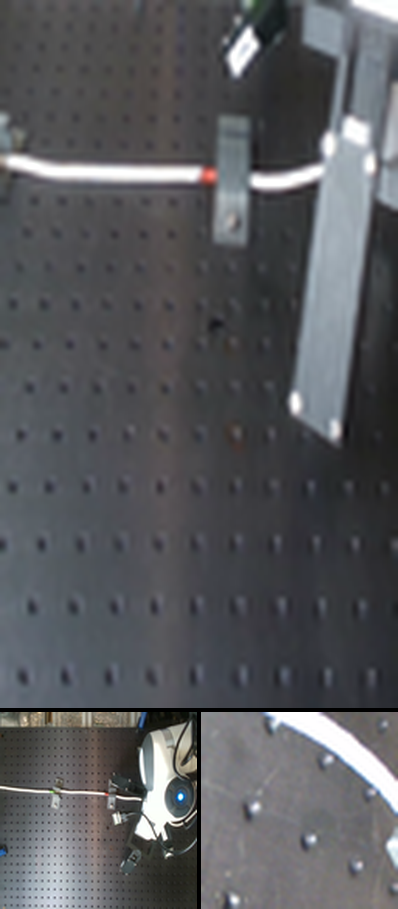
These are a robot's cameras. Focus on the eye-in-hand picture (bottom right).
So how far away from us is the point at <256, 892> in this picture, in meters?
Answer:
about 0.135 m
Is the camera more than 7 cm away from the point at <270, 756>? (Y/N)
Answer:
Y
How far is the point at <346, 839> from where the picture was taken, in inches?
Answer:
about 6.2 in
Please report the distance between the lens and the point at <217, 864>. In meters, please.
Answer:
about 0.128 m
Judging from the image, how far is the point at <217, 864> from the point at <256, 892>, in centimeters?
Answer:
about 1.7 cm
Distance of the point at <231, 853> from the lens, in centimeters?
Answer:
about 13.1 cm
